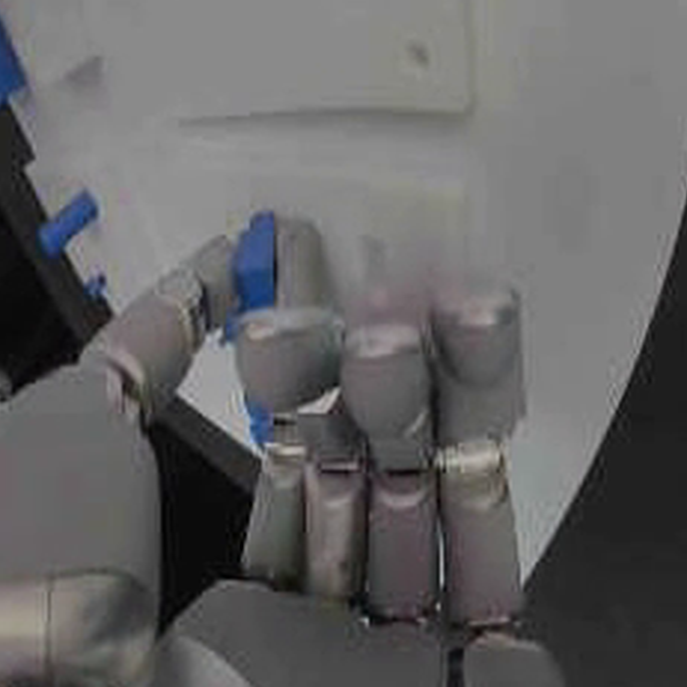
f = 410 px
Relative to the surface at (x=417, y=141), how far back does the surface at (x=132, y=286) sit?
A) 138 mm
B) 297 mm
A) 138 mm
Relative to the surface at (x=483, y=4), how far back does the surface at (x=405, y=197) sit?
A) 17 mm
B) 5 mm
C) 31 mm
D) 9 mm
C) 31 mm
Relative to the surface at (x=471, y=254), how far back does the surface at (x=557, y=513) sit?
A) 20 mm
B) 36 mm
B) 36 mm
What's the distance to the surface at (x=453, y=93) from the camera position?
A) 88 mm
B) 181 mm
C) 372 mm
A) 88 mm
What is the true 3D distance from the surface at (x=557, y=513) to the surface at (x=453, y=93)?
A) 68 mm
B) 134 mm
B) 134 mm
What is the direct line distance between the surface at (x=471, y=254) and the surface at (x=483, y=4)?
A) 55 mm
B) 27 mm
A) 55 mm
